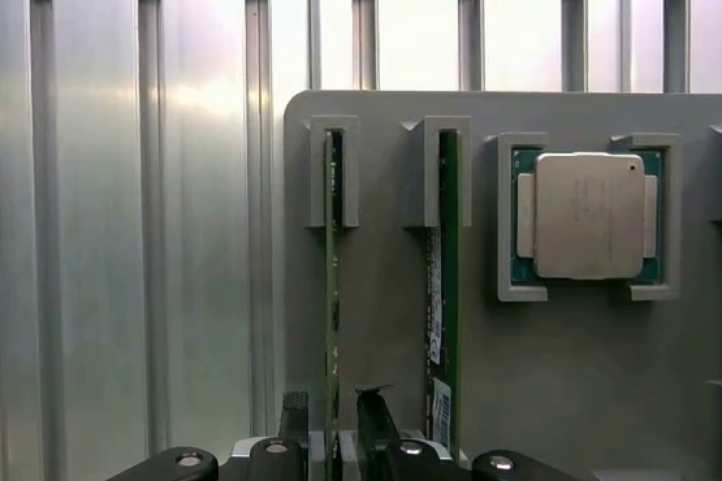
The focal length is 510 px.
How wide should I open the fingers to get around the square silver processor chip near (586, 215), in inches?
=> 1.5 in, roughly.
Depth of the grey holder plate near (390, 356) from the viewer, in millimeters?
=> That's 186 mm.
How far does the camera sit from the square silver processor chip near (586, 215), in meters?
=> Estimated at 0.173 m.
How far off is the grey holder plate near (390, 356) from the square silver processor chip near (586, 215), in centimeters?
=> About 8.3 cm.
